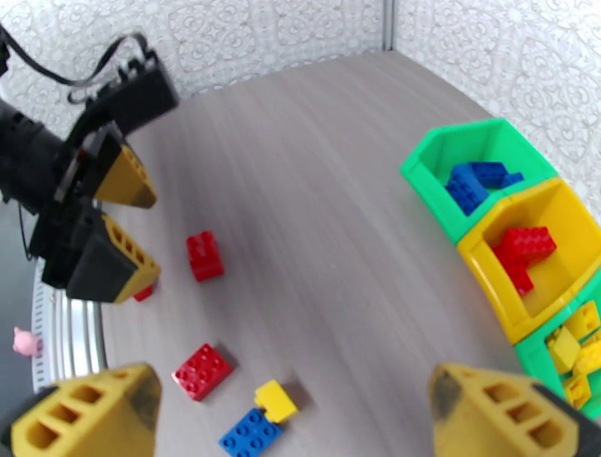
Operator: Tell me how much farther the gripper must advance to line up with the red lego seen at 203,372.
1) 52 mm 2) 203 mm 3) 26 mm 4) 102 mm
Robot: 4) 102 mm
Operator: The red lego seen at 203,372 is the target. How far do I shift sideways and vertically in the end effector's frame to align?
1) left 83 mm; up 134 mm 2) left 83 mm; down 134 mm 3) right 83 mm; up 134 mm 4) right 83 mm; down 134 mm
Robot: 2) left 83 mm; down 134 mm
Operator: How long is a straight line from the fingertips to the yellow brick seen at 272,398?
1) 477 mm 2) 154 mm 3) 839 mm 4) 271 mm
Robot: 2) 154 mm
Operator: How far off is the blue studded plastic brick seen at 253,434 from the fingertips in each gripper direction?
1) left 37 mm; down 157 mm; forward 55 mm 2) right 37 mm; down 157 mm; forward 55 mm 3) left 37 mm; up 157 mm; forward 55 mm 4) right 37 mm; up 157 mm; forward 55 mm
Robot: 1) left 37 mm; down 157 mm; forward 55 mm
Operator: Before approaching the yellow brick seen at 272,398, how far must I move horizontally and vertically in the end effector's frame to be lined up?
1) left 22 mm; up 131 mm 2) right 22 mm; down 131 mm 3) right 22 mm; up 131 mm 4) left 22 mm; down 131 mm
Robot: 4) left 22 mm; down 131 mm
